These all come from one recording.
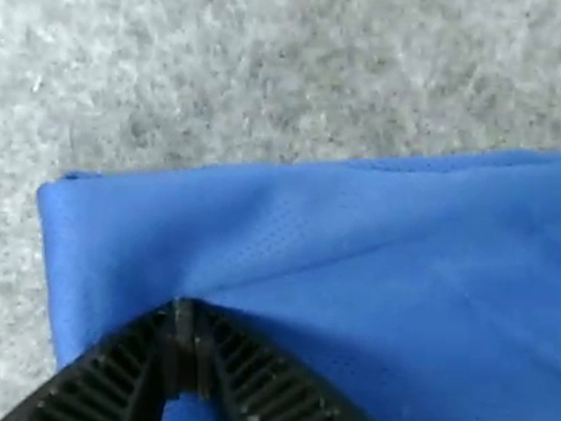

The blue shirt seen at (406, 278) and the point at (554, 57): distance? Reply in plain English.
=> Around 4.8 centimetres.
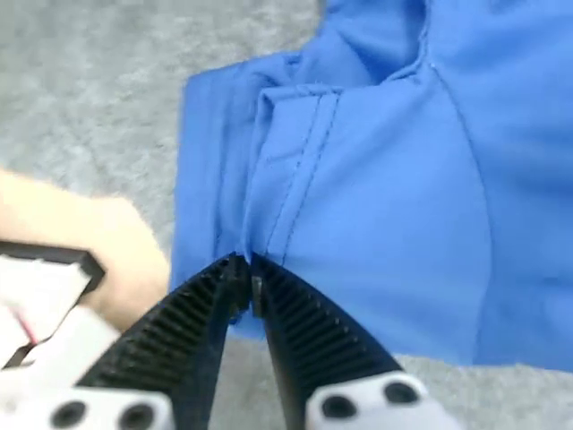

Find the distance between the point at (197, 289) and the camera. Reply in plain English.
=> 11.1 centimetres, roughly.
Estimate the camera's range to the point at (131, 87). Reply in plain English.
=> The depth is 15.0 centimetres.
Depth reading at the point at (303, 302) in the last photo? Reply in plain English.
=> Roughly 10.8 centimetres.
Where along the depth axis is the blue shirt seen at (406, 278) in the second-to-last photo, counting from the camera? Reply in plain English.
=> That's 12.3 centimetres.
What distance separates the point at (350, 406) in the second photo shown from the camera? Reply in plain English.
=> I'd estimate 7.6 centimetres.
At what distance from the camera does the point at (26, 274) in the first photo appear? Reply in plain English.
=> 11.0 centimetres from the camera.
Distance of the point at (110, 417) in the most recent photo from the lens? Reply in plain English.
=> It's roughly 7.2 centimetres from the lens.
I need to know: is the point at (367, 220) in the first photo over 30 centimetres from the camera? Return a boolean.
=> false
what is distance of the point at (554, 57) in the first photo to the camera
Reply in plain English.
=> That's 11.7 centimetres.
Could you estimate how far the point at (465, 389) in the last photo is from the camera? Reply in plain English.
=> Around 21.1 centimetres.
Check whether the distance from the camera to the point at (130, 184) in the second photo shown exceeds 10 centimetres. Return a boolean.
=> true
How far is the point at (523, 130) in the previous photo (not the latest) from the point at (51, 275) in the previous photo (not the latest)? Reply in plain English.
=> That's roughly 9.0 centimetres.
